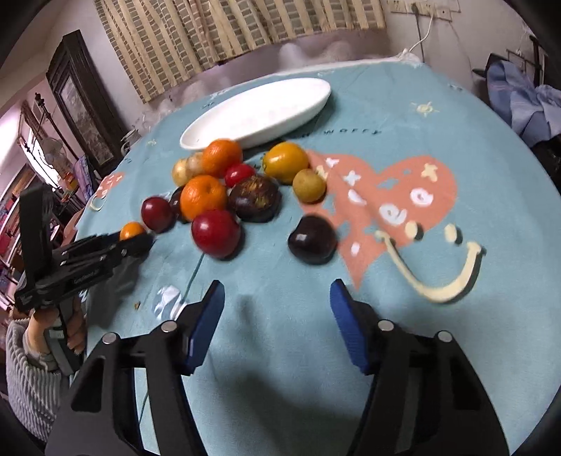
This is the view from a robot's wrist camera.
Input: Which is at less depth: the spot at (227, 143) or the dark plum at pixel (311, 239)?
Output: The dark plum at pixel (311, 239).
Input: Which of the spot at (280, 353) and the spot at (162, 162) is at the front, depth-wise?
Output: The spot at (280, 353).
Input: How far is the spot at (280, 353) away from the dark plum at pixel (311, 239)? No need to be exact. Say it as you would aloud.
Output: Seventy-one millimetres.
Input: How far back from the lens is the spot at (161, 157)? No need to be exact. Say it as you would aloud.
Output: Three hundred eighty-three millimetres.
Input: between the spot at (121, 265) and the spot at (408, 168) which is further from camera
Output: The spot at (121, 265).
Input: does the camera sit more than 60 millimetres from the spot at (319, 310)
Output: Yes.
